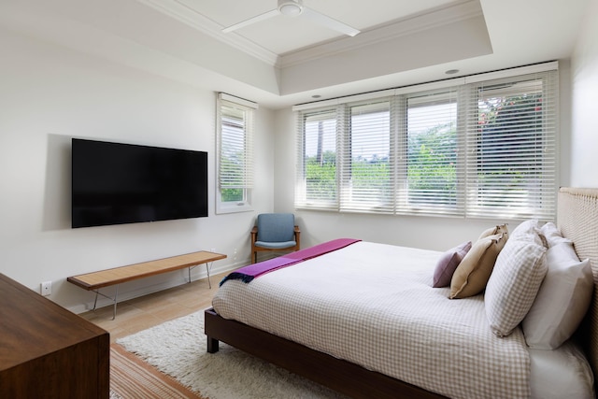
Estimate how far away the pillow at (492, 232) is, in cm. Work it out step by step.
Opposite edges: (479, 235), (508, 231)
Real size ~ 19.8 cm
Size in the image = sqrt((508 - 479)**2 + (235 - 231)**2) = 29 px
Focal length ~ 330 px
Depth = focal length * real size / size in the image = 330 * 19.8 / 29 = 225.3 cm
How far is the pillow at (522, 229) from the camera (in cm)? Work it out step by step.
Opposite edges: (509, 235), (539, 226)
Real size ~ 19.4 cm
Size in the image = sqrt((539 - 509)**2 + (235 - 226)**2) = 31 px
Depth = focal length * real size / size in the image = 330 * 19.4 / 31 = 206.5 cm
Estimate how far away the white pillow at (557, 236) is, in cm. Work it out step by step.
Opposite edges: (548, 222), (573, 246)
Real size ~ 22.7 cm
Size in the image = sqrt((573 - 548)**2 + (246 - 222)**2) = 35 px
Depth = focal length * real size / size in the image = 330 * 22.7 / 35 = 214.0 cm
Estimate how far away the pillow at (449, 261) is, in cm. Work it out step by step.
Opposite edges: (461, 243), (437, 287)
Real size ~ 31.6 cm
Size in the image = sqrt((461 - 437)**2 + (287 - 243)**2) = 50 px
Depth = focal length * real size / size in the image = 330 * 31.6 / 50 = 208.6 cm
